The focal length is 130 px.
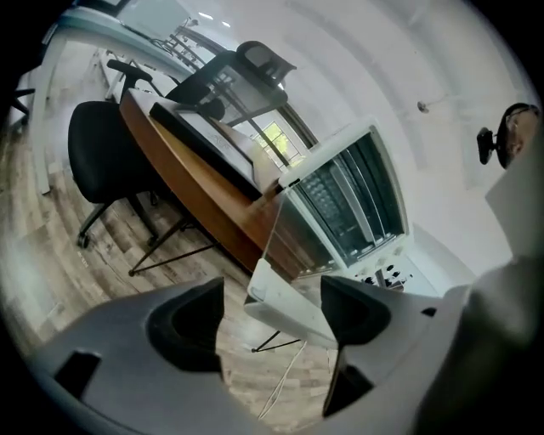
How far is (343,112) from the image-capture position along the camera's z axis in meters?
3.069

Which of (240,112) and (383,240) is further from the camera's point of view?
(240,112)

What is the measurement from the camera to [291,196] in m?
0.264

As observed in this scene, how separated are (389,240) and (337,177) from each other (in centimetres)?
26.5

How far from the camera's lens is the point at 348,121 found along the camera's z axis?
3.210m

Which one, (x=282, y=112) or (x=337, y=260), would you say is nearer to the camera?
(x=337, y=260)

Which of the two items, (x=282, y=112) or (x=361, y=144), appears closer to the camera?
(x=361, y=144)

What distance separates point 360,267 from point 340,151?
0.337 meters

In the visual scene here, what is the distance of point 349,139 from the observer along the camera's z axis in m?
0.209

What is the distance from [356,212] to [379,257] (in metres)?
0.174

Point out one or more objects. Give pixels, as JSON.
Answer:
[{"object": "door handle", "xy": [289, 305]}]

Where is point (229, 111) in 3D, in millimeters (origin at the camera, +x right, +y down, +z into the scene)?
(-196, -474, 470)

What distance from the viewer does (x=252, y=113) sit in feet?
1.582

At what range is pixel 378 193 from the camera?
0.285 meters

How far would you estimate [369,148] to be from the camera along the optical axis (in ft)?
0.747

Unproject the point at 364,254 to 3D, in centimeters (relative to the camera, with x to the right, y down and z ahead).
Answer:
(28.5, 12.0, 34.1)

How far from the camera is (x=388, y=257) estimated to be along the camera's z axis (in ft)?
0.993

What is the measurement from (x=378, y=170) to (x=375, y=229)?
0.616ft
